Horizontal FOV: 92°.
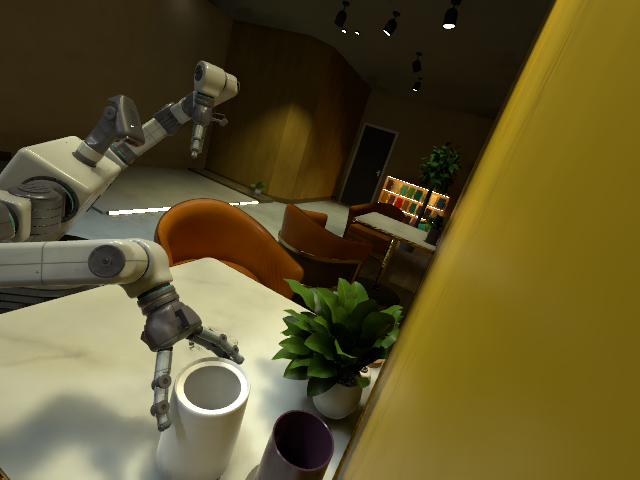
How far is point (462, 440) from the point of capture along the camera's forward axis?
62 millimetres

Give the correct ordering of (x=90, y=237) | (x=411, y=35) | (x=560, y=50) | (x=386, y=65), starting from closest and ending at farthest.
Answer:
(x=560, y=50) < (x=90, y=237) < (x=411, y=35) < (x=386, y=65)

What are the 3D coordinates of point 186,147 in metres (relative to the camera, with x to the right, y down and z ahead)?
(-2.473, -1.713, 5.692)

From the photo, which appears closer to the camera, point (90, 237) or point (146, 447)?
point (146, 447)

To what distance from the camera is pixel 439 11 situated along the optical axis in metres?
2.979

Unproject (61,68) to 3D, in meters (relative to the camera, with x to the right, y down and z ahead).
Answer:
(-3.094, -2.053, 3.679)

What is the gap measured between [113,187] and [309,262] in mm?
2954

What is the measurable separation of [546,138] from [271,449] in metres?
0.513

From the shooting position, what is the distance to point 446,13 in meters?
2.730

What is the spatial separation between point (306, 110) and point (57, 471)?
5570mm

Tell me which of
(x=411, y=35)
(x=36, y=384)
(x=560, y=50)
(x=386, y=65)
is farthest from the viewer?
(x=386, y=65)

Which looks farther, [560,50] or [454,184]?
[454,184]

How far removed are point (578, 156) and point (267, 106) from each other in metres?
5.960

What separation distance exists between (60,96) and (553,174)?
205.58 inches

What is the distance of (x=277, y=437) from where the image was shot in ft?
1.721

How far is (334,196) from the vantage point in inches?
317.09

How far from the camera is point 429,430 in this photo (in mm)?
92

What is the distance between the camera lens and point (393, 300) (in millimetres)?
3259

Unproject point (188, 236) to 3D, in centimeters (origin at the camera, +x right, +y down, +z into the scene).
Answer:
(-73.0, -1.9, 170.7)

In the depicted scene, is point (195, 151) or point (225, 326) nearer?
point (225, 326)

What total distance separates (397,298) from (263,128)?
392.8cm

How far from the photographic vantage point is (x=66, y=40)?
3616 millimetres

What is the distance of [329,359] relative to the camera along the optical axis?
24.01 inches
